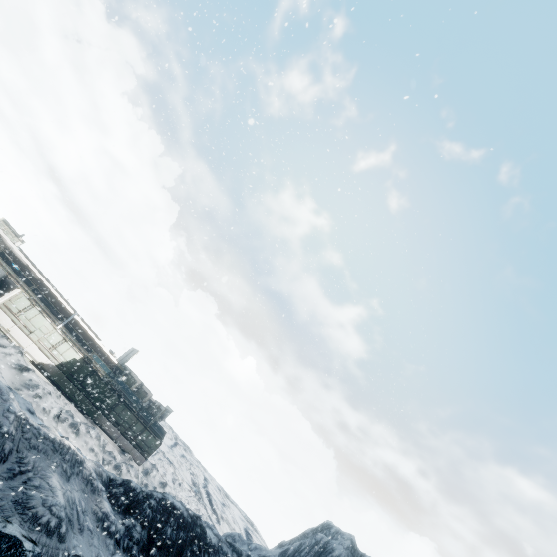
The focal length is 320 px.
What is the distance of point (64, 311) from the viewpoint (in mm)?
28016

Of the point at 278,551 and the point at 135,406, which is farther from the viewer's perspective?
the point at 278,551

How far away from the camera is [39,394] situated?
2036 centimetres

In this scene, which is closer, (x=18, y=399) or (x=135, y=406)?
(x=18, y=399)

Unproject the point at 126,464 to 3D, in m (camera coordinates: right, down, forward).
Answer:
(-12.40, 15.21, 24.90)

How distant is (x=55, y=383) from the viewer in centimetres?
2520

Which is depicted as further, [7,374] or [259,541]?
[259,541]

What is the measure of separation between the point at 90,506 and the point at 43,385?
42.3 ft

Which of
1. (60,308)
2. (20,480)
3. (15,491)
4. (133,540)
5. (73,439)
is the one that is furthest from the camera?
(60,308)

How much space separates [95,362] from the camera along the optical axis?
27.6 meters

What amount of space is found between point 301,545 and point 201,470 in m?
28.6

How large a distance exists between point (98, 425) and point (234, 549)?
14929 millimetres

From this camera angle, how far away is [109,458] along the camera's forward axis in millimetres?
23855

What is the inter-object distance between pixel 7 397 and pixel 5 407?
68 centimetres

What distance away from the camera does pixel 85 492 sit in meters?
13.6

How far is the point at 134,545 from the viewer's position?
48.7 feet

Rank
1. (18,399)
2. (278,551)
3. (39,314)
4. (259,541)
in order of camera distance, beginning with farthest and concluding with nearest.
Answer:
(259,541) > (278,551) > (39,314) > (18,399)

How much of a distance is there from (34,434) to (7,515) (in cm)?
381

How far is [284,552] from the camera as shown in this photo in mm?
30714

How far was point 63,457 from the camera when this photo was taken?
12.9 m

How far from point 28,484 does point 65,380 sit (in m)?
17.7

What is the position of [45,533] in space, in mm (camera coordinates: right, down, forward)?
(-7292, 7997, 9415)

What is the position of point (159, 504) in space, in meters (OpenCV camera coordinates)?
(-7.08, 13.43, 18.06)
